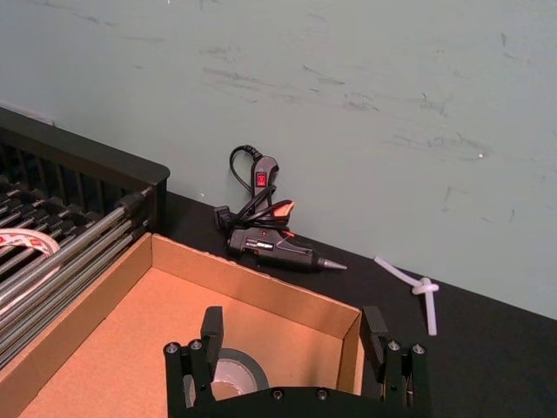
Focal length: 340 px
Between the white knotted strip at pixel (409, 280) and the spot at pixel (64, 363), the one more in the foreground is the spot at pixel (64, 363).
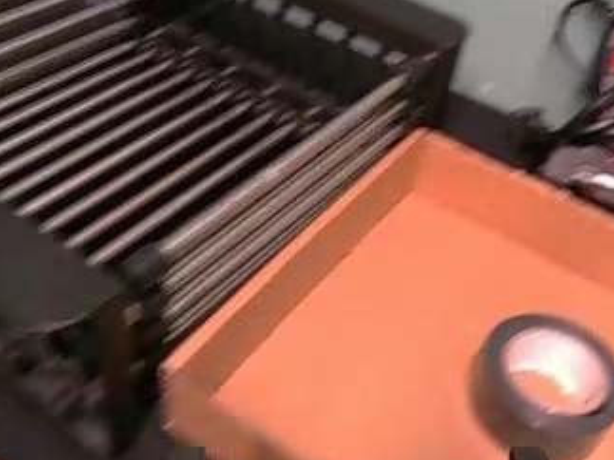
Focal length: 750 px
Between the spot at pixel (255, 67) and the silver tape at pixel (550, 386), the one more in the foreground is the silver tape at pixel (550, 386).
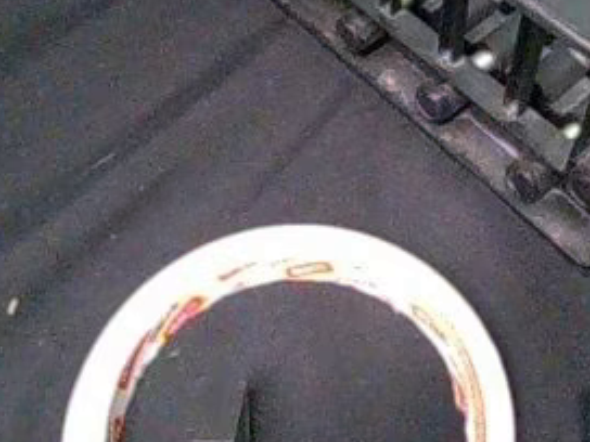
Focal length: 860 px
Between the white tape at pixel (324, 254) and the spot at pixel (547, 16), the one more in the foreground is the spot at pixel (547, 16).
